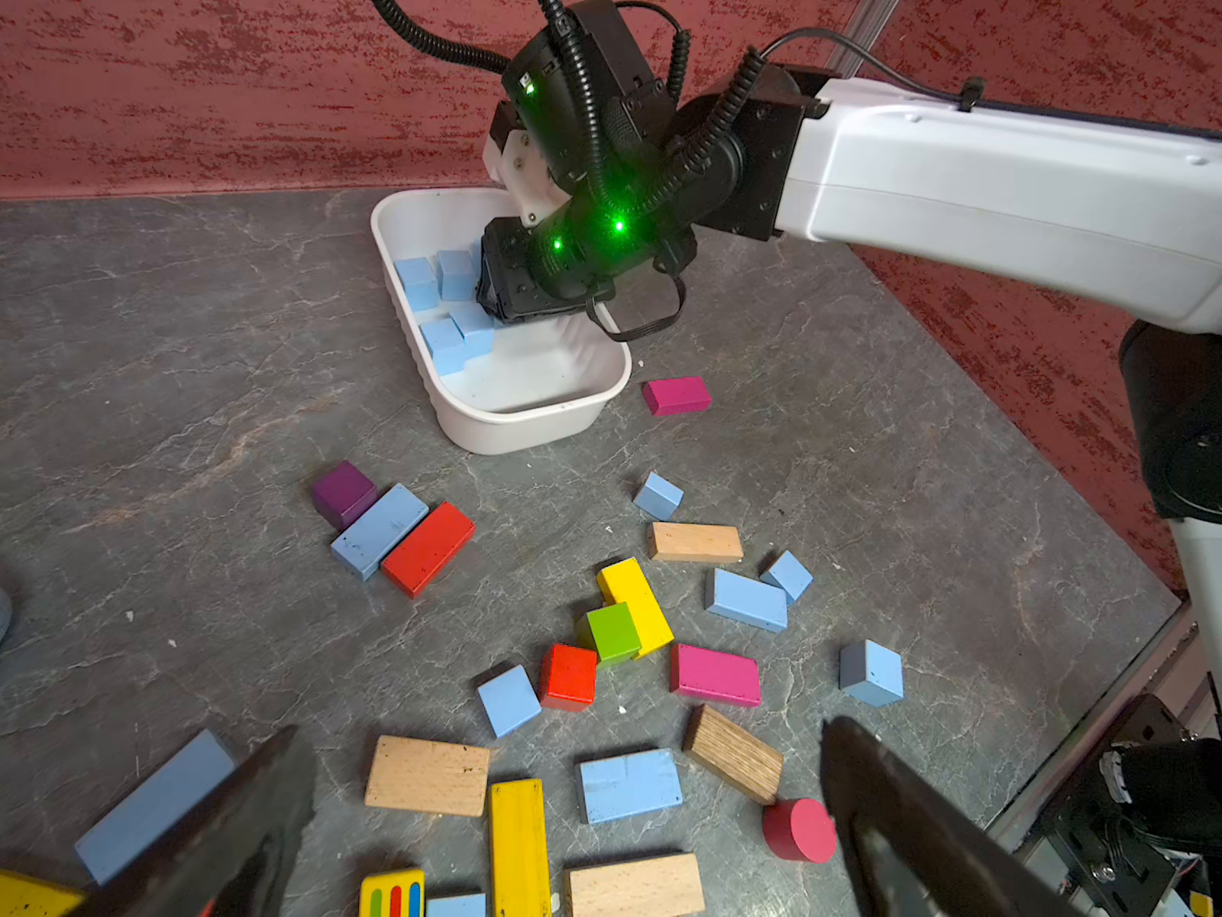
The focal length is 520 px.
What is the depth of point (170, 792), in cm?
24.9
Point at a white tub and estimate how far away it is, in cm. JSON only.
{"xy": [535, 387], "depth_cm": 46.0}
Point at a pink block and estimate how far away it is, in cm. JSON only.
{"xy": [713, 676], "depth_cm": 35.0}
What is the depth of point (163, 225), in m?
0.449
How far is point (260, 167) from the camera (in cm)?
50.8
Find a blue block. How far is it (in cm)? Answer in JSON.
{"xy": [372, 536], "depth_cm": 34.0}
